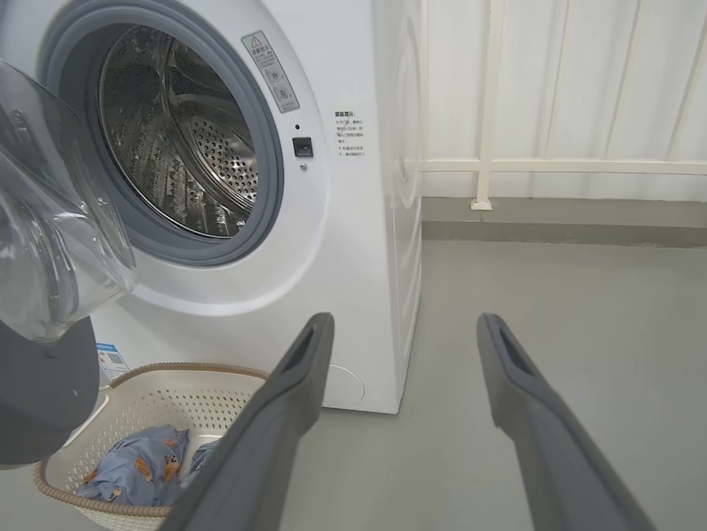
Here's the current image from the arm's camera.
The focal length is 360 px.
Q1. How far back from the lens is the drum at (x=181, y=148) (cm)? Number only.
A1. 80

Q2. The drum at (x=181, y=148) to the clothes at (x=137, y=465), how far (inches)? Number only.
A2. 23

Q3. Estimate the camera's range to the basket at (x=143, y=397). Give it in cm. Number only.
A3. 60

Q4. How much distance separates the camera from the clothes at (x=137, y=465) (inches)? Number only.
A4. 19

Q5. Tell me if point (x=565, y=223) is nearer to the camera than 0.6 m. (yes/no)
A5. No.

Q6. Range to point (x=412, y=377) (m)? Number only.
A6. 0.68

